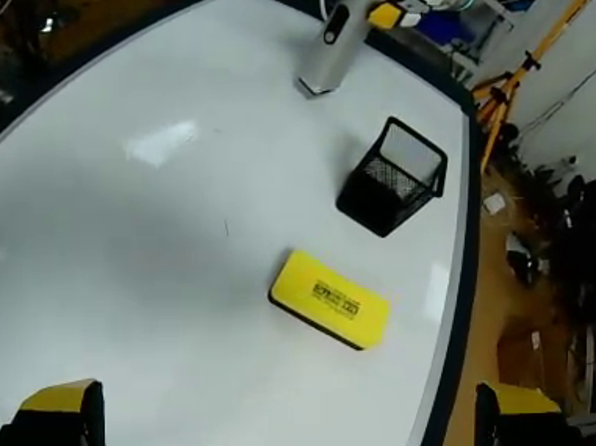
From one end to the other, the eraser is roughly 114 mm.
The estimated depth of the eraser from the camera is 286 mm.
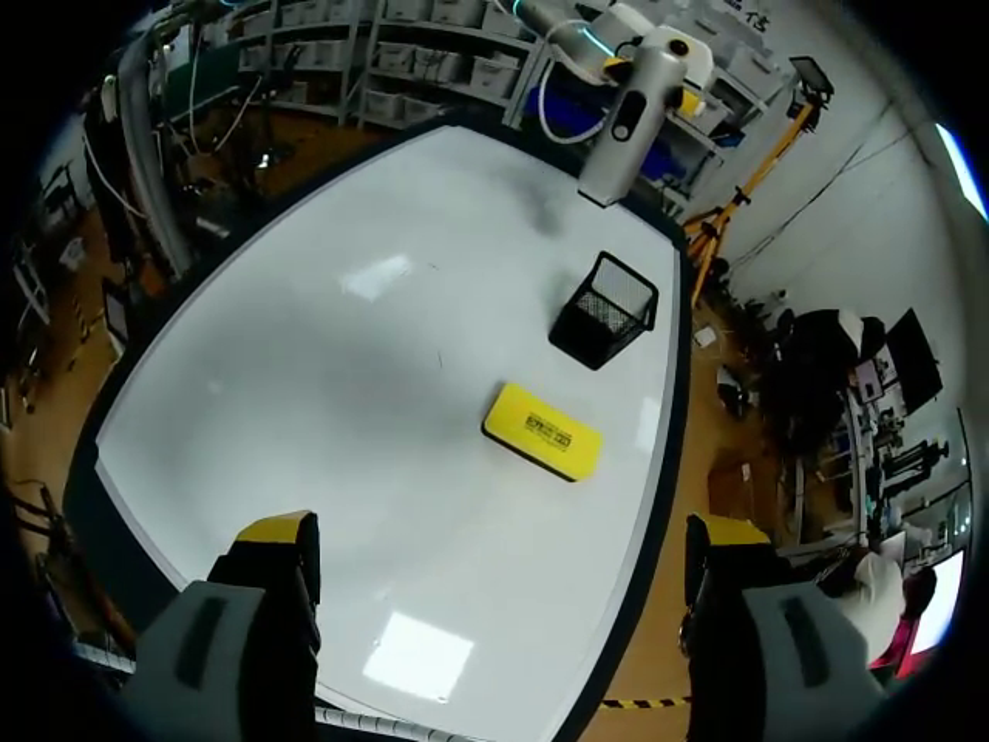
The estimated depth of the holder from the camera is 302 mm.
